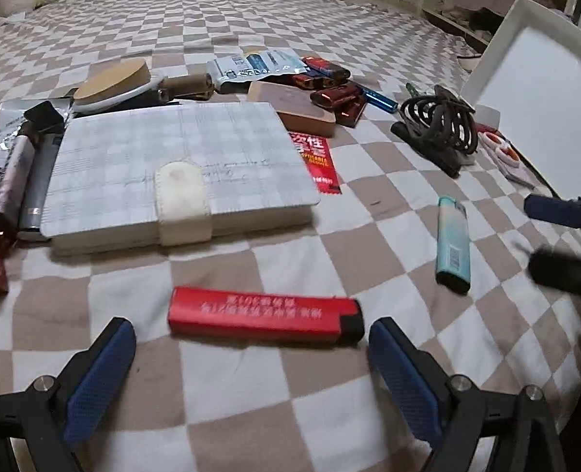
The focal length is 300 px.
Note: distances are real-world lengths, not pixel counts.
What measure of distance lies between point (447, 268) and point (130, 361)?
0.162 m

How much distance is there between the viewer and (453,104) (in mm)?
224

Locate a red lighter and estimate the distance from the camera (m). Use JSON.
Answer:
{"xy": [265, 316], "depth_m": 0.110}

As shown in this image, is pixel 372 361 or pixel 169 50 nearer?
pixel 372 361

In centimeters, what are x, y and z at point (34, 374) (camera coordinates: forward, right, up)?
(7.6, -10.0, -5.7)

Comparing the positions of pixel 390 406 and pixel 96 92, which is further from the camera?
pixel 96 92

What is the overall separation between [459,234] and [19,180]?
0.264 m

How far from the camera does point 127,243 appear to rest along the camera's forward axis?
123 mm

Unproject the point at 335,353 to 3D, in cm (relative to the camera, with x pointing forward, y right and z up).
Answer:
(11.6, 1.9, -4.8)

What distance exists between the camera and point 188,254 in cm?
13.2

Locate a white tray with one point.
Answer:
(553,100)

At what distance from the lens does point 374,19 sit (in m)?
0.770

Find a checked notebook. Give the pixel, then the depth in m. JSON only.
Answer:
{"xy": [180, 168], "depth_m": 0.144}

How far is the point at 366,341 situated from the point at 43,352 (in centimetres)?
13.9

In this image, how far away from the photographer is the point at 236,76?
0.790ft

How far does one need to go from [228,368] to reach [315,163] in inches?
5.68

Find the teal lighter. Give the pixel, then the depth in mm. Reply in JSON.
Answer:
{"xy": [452, 245], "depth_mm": 165}

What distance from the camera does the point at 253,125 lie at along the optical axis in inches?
7.03

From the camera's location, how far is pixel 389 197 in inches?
7.65

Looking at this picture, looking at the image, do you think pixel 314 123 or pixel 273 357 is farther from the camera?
pixel 314 123

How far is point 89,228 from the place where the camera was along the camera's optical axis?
112mm
